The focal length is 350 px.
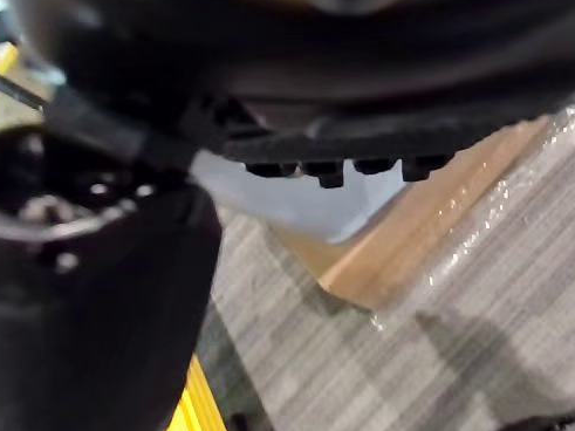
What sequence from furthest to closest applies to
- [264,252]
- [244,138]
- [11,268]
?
[264,252]
[244,138]
[11,268]

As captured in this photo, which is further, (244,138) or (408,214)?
(408,214)

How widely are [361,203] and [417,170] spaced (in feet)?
1.284

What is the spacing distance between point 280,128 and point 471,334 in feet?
1.955

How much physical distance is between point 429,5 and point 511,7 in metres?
0.011

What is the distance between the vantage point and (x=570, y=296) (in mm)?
489

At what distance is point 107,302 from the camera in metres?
0.050

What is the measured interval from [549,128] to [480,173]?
144 mm

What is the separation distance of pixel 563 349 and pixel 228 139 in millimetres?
607

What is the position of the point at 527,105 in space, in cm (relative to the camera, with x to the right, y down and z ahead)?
(4.1, -1.8, 5.9)

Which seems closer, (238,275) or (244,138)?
(244,138)

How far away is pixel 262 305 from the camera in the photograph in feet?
2.558

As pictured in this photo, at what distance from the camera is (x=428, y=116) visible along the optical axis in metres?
0.060

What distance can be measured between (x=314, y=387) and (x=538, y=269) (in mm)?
430

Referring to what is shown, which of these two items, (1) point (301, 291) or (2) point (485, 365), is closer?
(2) point (485, 365)

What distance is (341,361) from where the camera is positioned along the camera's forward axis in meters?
0.636

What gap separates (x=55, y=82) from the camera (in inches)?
2.25

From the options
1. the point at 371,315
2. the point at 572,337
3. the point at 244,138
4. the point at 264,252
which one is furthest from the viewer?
the point at 264,252

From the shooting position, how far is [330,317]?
67.9 centimetres

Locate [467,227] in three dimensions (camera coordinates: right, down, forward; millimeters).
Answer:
(315, 23, 602)

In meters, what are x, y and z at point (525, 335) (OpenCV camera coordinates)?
(0.355, 0.180, 0.501)

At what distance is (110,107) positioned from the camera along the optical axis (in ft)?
0.182

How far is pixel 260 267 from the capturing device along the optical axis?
820 millimetres
